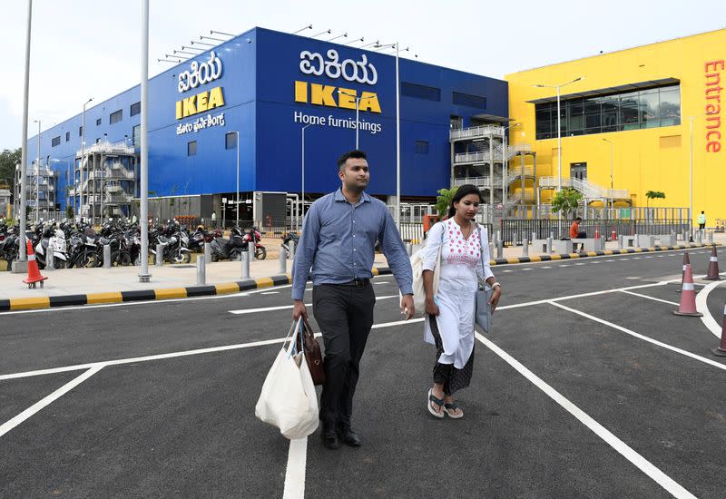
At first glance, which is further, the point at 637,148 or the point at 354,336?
the point at 637,148

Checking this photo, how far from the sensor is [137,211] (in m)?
72.1

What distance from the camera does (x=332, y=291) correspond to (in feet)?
13.6

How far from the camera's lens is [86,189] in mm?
73062

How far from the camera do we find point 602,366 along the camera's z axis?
6.47 meters

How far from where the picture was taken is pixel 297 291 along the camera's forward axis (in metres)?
4.23

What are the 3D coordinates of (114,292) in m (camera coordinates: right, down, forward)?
(-4.73, 0.82, 12.17)

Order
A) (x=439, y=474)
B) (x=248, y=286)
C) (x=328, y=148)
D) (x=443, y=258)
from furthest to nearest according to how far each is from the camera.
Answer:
(x=328, y=148) > (x=248, y=286) > (x=443, y=258) > (x=439, y=474)

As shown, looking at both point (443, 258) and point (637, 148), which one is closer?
point (443, 258)

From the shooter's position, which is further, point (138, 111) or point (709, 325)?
point (138, 111)

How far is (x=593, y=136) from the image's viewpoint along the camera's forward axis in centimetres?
6234

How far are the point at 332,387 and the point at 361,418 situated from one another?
27.6 inches

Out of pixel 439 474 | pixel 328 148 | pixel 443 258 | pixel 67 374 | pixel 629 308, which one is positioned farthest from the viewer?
pixel 328 148

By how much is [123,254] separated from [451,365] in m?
16.2

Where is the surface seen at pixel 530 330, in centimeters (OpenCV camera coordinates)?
(225, 109, 859)

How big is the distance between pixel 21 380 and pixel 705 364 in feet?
22.0

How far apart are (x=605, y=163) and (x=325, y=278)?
6273cm

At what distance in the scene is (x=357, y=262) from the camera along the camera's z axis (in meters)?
4.19

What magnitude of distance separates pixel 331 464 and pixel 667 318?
25.2 ft

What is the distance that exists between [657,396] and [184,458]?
387 centimetres

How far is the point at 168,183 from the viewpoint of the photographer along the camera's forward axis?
212 ft

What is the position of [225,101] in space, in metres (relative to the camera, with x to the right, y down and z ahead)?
(-11.76, -12.69, 54.62)

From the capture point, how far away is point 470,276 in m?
4.76
